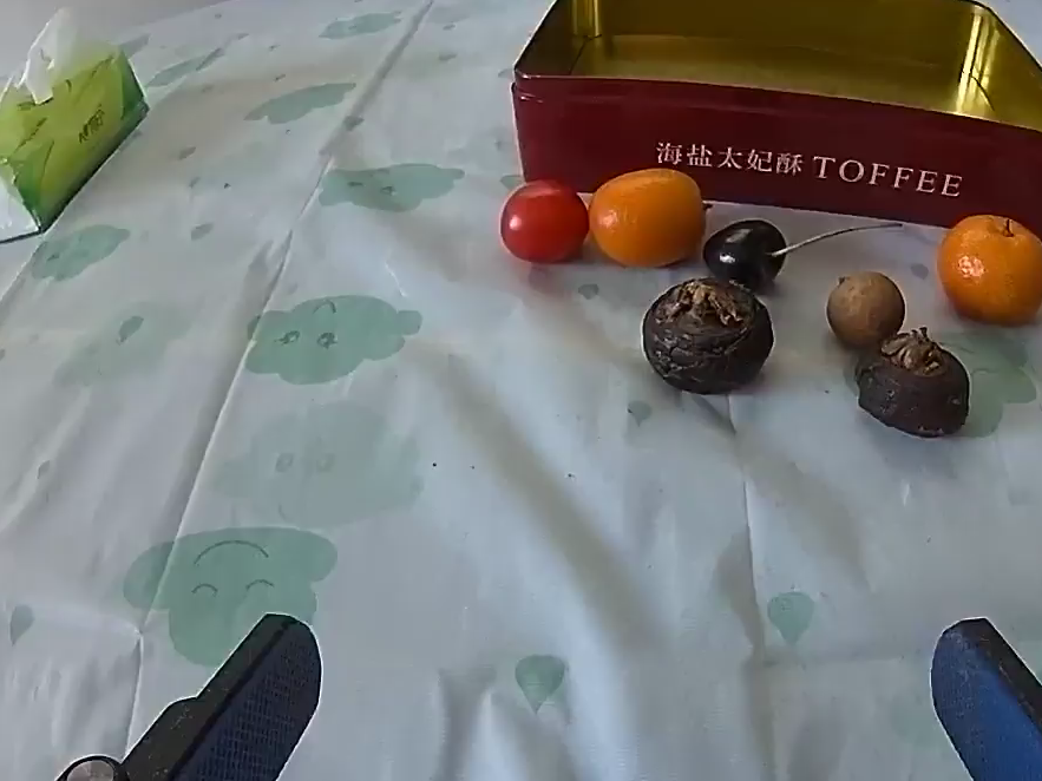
If I nudge the cherry tomato at column 545, row 220 away from the green tissue pack, which way does it travel in the photo, right or left?
Answer: right
Which border of the frame, right or left, lies furthest from the green tissue pack?
Answer: right
